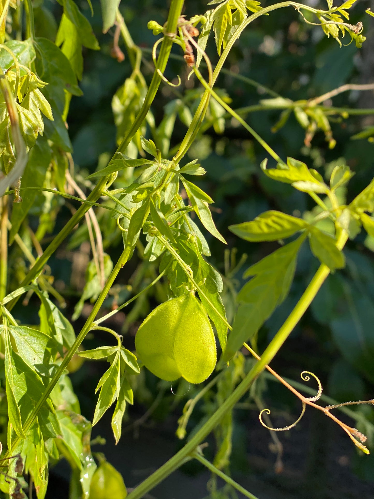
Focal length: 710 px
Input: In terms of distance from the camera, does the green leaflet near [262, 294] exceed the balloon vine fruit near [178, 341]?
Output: No.
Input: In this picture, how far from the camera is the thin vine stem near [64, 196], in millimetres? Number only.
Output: 298
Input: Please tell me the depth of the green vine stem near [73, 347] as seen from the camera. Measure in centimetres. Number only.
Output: 28.1
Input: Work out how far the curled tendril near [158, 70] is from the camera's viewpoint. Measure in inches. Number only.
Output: 10.5
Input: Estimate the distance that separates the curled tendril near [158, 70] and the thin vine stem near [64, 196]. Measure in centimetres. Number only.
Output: 6.8
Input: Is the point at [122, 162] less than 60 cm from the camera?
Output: Yes.
